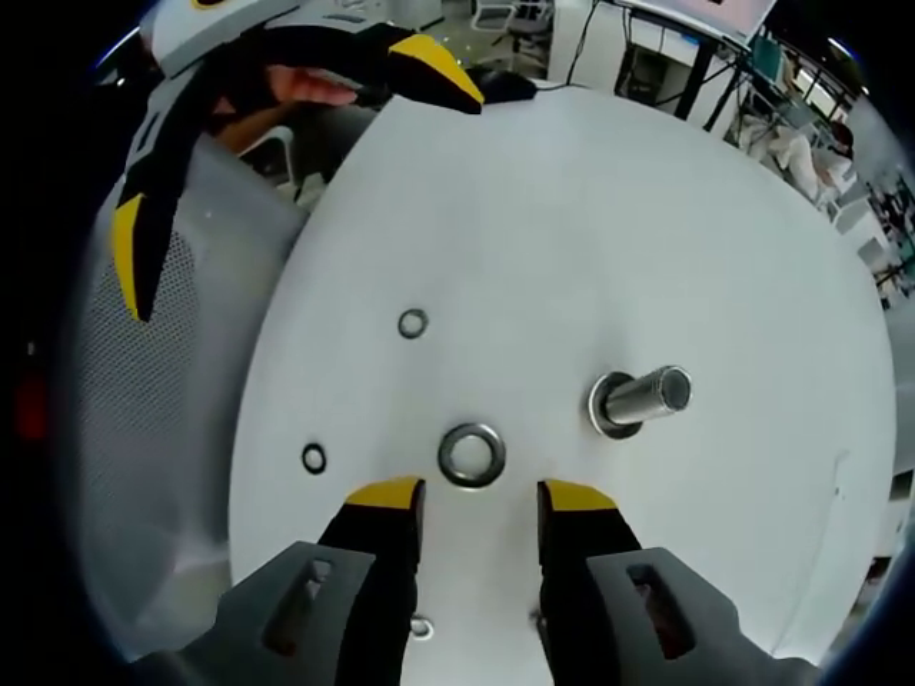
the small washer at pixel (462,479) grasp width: 3.5 cm
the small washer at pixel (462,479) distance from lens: 14.7 cm
